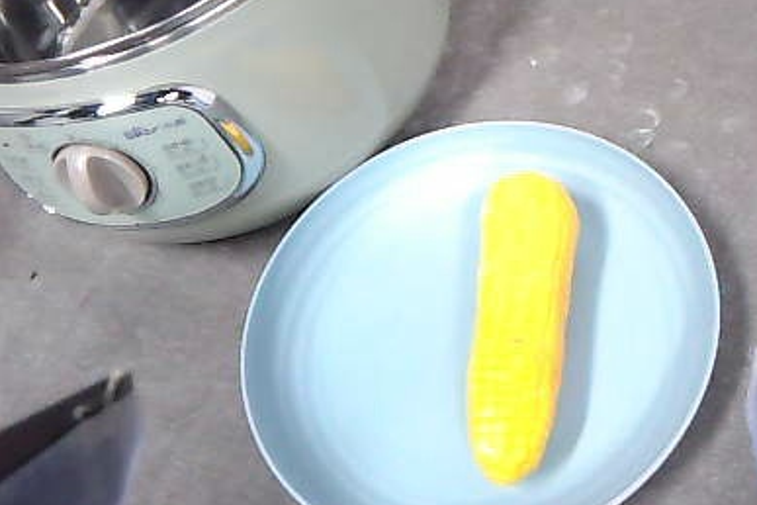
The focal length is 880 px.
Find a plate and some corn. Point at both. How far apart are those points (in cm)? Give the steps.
Plate: at (356, 347), depth ≈ 38.9 cm
Corn: at (523, 321), depth ≈ 33.7 cm
Difference across the image ≈ 7.1 cm
Depth difference = 38.9 - 33.7 = 5.2 cm
Straight-line distance = √(difference across the image² + depth difference²) = √(7.1² + 5.2²) = 8.8 cm
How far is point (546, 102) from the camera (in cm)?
45.3
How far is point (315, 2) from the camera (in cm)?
36.2
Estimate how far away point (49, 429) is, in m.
0.106
